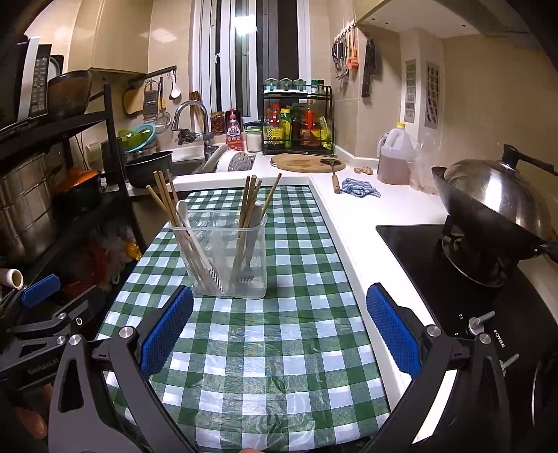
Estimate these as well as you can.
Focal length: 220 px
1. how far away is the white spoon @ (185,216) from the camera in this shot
324mm
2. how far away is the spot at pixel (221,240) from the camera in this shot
318mm
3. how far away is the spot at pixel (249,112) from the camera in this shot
1256mm
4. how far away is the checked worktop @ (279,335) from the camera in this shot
307mm
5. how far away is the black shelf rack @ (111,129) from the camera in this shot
608mm
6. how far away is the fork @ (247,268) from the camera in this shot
347mm
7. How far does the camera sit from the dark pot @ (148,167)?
699mm
